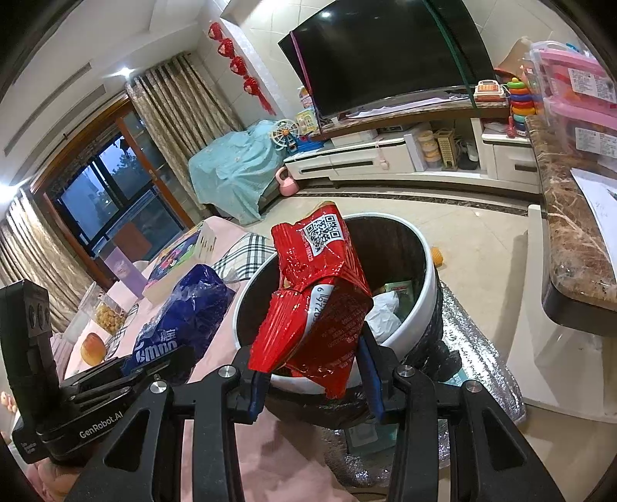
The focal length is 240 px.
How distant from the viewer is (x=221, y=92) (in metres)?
2.176

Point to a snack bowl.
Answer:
[110, 315]

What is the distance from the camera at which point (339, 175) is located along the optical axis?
5.022 ft

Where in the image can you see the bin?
[428, 309]

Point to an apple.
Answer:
(92,347)

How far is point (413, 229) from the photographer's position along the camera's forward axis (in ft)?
0.646

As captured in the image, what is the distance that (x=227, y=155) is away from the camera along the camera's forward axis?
195.6 cm

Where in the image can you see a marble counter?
[570, 239]

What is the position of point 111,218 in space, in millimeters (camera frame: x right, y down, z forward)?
(-3357, -773, 2830)

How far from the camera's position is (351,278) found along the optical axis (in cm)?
8.7

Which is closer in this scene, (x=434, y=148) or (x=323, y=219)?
(x=323, y=219)

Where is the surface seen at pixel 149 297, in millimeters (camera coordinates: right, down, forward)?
(-374, 73, 443)

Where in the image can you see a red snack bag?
(319, 304)

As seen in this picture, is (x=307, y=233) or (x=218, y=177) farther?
(x=218, y=177)

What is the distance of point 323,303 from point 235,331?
16.1 cm

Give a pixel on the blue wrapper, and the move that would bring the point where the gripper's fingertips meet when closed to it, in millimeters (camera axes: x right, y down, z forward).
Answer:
[185,313], offset (-91, -3, 18)

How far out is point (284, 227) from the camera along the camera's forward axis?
10.9cm

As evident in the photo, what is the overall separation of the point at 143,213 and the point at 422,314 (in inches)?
169.56

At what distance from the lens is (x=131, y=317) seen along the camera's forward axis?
50.4 cm

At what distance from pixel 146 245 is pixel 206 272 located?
13.464 feet

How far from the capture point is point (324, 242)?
9.4 cm

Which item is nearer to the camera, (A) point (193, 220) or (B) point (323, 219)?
(B) point (323, 219)

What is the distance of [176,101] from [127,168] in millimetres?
1708
